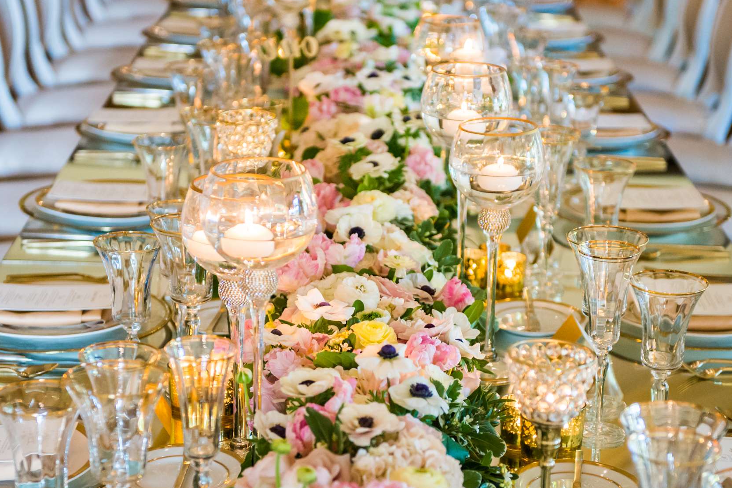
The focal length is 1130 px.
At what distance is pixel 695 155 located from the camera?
12.2 ft

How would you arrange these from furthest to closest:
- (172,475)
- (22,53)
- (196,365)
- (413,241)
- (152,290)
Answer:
(22,53), (152,290), (413,241), (172,475), (196,365)

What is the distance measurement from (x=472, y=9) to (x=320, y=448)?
265 centimetres

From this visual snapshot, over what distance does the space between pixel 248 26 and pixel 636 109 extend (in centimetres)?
119

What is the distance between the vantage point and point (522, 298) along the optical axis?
2.04 metres

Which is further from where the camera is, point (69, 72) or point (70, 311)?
point (69, 72)

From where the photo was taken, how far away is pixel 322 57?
273cm

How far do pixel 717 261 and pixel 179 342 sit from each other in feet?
4.65

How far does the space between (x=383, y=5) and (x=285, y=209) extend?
176 cm

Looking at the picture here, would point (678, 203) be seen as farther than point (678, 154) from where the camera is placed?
No

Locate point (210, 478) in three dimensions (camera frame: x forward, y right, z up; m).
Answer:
(1.28, -0.18, -0.27)

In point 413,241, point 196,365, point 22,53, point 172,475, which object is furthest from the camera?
point 22,53

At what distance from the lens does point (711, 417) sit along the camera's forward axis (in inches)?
43.5

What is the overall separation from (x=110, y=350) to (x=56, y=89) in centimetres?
334

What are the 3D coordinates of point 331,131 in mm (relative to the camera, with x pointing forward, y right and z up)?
(2241, -68, 222)

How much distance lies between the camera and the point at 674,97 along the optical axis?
443 cm

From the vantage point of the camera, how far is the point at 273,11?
325 centimetres

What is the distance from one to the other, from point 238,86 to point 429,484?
182 cm

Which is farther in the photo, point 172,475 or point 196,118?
point 196,118

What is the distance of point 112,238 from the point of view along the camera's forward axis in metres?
1.55

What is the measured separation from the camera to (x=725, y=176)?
367cm

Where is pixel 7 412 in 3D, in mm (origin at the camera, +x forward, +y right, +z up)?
(1145, -363, -170)

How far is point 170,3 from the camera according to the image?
14.9ft
